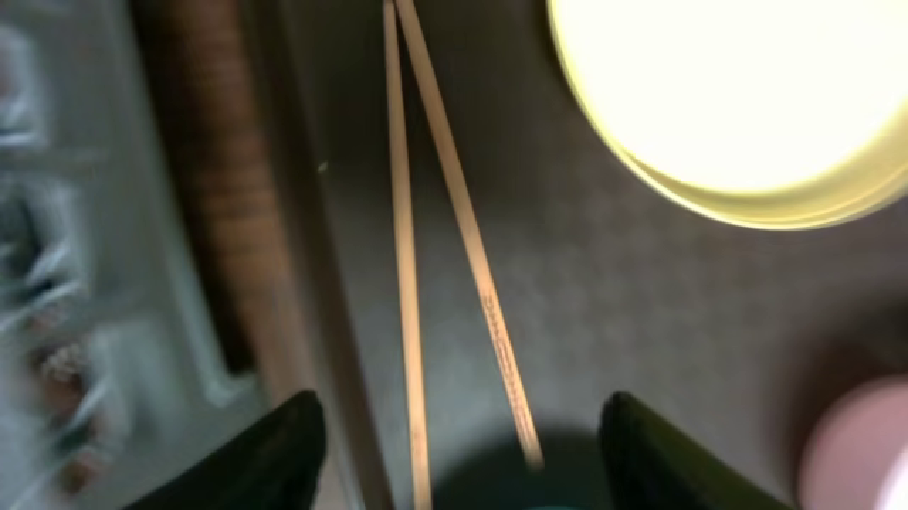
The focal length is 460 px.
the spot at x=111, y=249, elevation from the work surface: 5.2 centimetres
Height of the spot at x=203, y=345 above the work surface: 2.7 centimetres
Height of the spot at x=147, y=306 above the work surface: 4.6 centimetres
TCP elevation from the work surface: 9.0 centimetres
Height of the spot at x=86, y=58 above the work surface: 4.1 centimetres
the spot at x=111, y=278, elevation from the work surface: 5.4 centimetres
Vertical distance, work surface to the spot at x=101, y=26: 3.1 centimetres
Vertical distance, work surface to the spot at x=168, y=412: 5.0 centimetres
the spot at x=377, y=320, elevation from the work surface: 0.0 centimetres
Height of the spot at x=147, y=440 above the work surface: 6.0 centimetres
